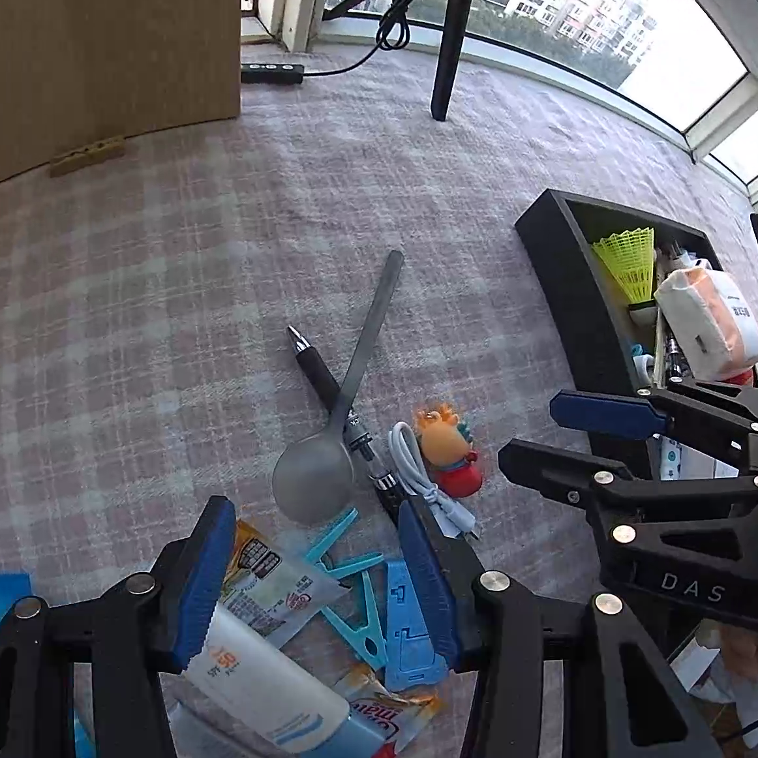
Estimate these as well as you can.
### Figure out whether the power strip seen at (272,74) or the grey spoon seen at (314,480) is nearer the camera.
grey spoon

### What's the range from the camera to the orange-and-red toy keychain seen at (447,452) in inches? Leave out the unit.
7.6

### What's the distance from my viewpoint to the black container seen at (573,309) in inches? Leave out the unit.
9.0

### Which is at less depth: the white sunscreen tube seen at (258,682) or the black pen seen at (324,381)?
white sunscreen tube

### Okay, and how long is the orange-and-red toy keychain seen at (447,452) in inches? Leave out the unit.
1.9

